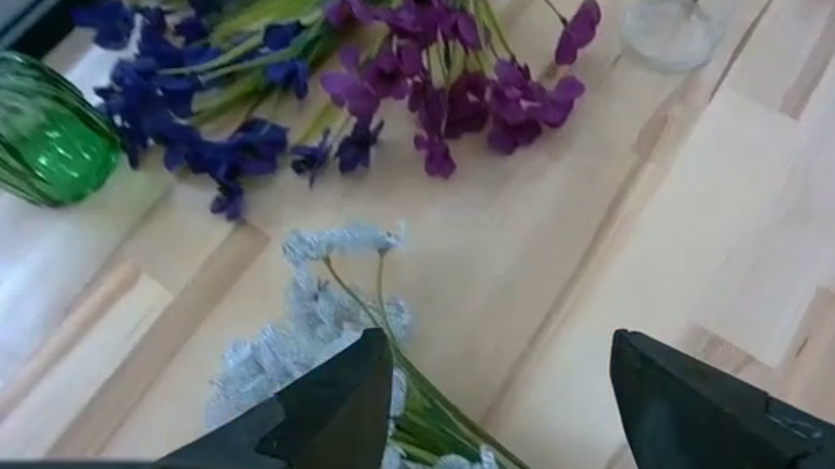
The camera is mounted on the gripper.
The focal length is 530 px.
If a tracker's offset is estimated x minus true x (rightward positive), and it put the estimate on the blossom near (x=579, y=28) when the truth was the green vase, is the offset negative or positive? Positive.
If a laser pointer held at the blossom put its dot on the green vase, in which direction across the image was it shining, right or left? Left.
